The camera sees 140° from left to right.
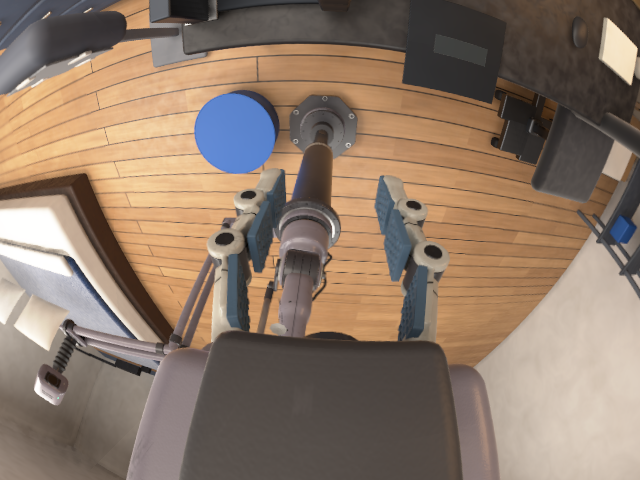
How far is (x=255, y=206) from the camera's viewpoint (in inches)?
4.51

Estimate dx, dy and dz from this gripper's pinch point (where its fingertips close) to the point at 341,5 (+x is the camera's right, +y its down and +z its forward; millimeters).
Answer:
(34, -413, 208)

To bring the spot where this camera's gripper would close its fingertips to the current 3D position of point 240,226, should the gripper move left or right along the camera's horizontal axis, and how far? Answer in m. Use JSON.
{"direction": "left", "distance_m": 0.039}

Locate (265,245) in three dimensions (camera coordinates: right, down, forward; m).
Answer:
(-0.025, 0.002, 0.117)

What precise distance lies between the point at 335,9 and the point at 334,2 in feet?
0.284

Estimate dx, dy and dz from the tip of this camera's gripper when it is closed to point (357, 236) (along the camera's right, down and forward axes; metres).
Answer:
(0.257, -0.005, 1.689)

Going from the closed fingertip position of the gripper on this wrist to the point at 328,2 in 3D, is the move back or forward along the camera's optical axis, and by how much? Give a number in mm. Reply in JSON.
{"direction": "forward", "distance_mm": 188}

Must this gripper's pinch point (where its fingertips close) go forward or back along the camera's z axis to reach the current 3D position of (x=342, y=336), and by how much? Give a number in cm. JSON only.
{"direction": "back", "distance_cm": 10.4}

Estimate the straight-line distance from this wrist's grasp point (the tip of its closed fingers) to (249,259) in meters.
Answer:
0.052

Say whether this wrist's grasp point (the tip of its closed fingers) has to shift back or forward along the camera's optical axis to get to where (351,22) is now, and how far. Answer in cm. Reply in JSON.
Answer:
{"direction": "forward", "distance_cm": 31.0}

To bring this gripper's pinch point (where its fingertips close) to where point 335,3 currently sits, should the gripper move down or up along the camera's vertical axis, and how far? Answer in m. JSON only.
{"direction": "up", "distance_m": 0.401}

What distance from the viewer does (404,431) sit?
0.022 metres

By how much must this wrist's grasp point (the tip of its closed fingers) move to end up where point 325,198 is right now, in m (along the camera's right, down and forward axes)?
(0.009, -0.091, 0.552)

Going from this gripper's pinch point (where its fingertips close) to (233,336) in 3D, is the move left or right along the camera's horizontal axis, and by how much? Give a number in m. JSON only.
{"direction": "left", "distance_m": 0.017}

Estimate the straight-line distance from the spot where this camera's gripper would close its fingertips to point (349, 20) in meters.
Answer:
0.571

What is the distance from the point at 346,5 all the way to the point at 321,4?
4.6 centimetres

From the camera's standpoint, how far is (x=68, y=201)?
4.635ft

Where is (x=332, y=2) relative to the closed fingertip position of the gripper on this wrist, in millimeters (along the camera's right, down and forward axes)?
(16, -395, 186)

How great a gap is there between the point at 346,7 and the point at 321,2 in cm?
6.6

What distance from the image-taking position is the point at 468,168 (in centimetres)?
141.1
